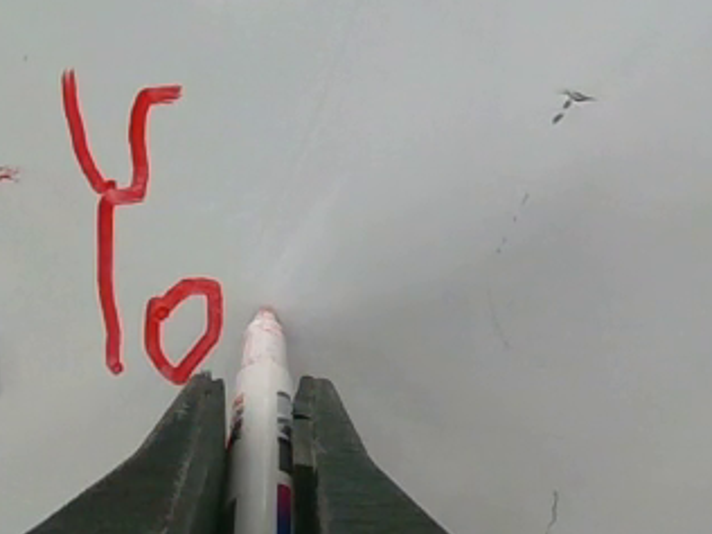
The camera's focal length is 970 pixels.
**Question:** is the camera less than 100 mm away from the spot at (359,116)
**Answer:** No

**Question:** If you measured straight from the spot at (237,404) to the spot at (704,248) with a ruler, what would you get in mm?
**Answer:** 92

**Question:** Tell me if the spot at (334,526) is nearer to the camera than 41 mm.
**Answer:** No

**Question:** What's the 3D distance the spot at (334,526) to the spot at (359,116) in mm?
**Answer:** 101

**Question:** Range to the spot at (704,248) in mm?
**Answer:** 181

